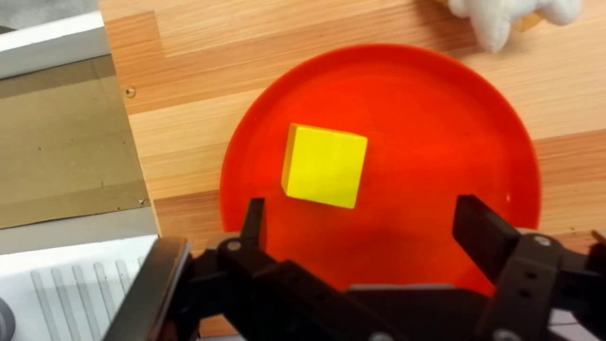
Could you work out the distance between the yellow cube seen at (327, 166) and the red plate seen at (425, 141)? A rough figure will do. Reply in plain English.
Between the yellow cube seen at (327, 166) and the red plate seen at (425, 141), the distance is 69 mm.
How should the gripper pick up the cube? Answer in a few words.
Grip opposite sides gently, then lift.
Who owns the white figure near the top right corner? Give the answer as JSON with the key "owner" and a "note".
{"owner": null, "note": "The photo can't show who owns it."}
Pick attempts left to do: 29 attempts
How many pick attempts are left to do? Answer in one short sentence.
There are 29 attempts left to do.
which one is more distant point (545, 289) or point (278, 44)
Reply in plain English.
Of the pair point (545, 289) and point (278, 44), the one farther out is point (278, 44).
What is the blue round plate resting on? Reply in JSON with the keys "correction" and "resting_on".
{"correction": "The round plate is red, not blue.", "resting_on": "a wooden surface"}
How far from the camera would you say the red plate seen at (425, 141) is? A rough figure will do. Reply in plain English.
The red plate seen at (425, 141) appears at a camera distance of 214 mm.
